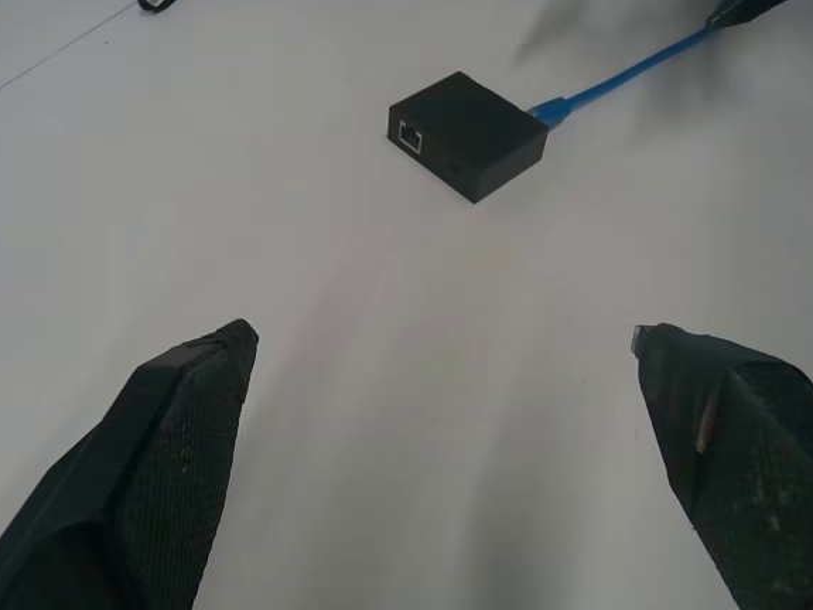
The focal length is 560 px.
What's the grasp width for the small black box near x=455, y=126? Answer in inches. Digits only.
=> 2.2
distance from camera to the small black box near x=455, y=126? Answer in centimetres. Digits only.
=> 23.2
